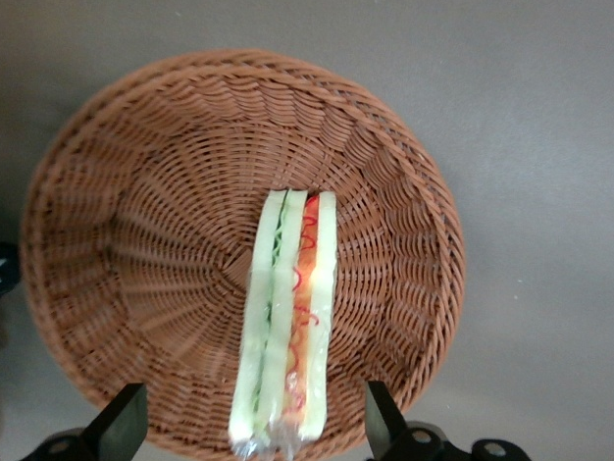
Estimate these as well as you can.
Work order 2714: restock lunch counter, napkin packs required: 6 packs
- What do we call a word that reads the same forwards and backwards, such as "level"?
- A palindrome
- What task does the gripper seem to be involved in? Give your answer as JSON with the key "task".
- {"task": "picking up a sandwich from a basket or placing it there"}
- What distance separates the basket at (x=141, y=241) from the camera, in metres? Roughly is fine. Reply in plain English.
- From the lens, the basket at (x=141, y=241) is about 0.29 m away.
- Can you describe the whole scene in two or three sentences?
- A round, reddish-brown wicker basket sits on a plain grey surface, with a wrapped sandwich lying inside it. The sandwich has pale bread with green and orange-red layers of filling. Two black gripper fingers reach in from the bottom edge, and part of another dark object shows at the left edge.
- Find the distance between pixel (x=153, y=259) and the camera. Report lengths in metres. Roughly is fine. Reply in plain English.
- Seen from the camera, pixel (x=153, y=259) lies at a depth of 0.29 m.
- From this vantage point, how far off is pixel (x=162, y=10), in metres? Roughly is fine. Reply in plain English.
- The range from the camera to pixel (x=162, y=10) is 0.26 m.
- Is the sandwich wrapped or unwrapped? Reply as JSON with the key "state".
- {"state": "wrapped"}
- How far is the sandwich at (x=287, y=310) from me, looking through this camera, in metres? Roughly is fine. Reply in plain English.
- Seen from the camera, the sandwich at (x=287, y=310) lies at a depth of 0.21 m.
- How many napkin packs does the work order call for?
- The work order calls for 6 packs.
